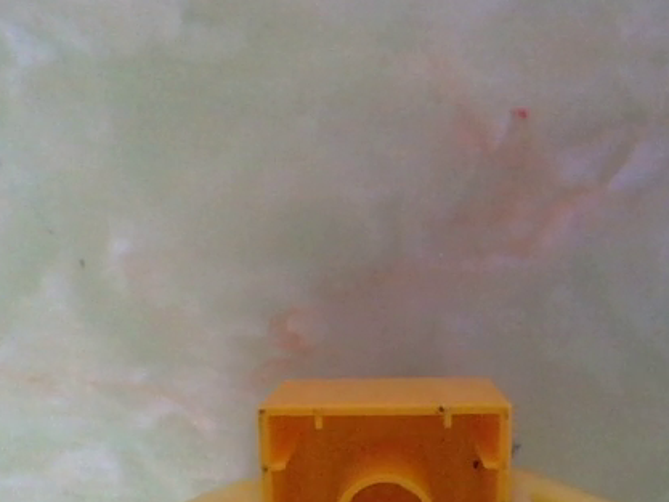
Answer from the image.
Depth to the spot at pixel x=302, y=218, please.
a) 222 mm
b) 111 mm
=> b)
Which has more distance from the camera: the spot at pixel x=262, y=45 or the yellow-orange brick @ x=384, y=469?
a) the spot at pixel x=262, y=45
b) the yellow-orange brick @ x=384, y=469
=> a)
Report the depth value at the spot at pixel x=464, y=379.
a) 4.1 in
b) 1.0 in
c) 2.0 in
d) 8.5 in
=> a)
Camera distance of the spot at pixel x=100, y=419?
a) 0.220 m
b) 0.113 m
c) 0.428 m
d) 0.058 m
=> b)
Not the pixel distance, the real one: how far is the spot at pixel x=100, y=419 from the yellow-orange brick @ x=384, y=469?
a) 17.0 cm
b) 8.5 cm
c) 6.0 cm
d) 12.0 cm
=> c)
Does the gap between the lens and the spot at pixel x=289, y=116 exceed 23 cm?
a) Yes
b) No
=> b)
